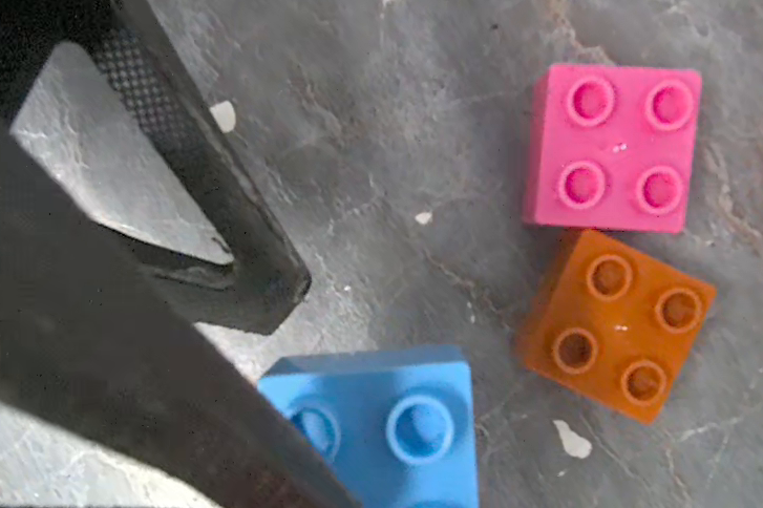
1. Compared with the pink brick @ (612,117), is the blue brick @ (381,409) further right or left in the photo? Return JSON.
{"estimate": "left"}
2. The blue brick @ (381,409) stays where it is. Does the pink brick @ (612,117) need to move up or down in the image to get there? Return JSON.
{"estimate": "down"}
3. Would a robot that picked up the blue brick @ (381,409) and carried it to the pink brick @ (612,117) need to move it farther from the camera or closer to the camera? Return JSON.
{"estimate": "farther"}
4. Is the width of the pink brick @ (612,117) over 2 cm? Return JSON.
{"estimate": true}
